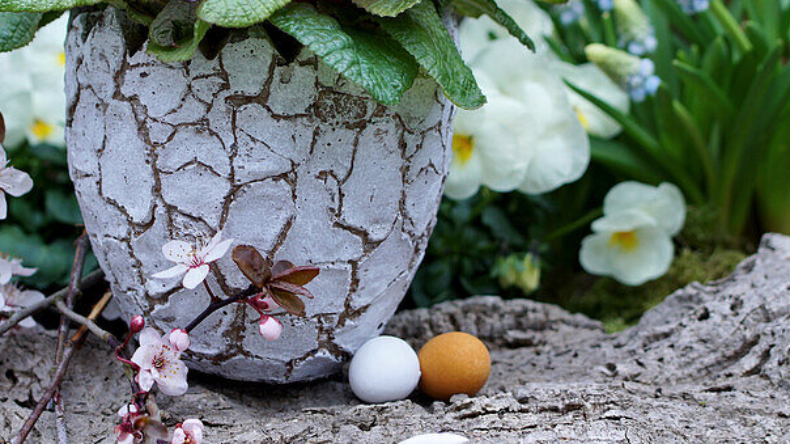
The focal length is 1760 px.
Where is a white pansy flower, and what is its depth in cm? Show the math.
Position in the image: (517, 127)
Opposite edges: (512, 190), (523, 49)
Size in the image = √((523 - 512)² + (190 - 49)²) = 141 px
Real size ≈ 5.2 cm
Depth = focal length × real size / size in the image = 1760 × 5.2 / 141 = 64.9 cm
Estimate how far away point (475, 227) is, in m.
0.677
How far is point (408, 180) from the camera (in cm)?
52.5
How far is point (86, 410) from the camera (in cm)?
53.8
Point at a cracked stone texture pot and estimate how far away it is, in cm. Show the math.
Position in the image: (254, 187)
Opposite edges: (69, 98), (415, 266)
Size in the image = √((415 - 69)² + (266 - 98)²) = 385 px
Real size ≈ 11.2 cm
Depth = focal length × real size / size in the image = 1760 × 11.2 / 385 = 51.2 cm
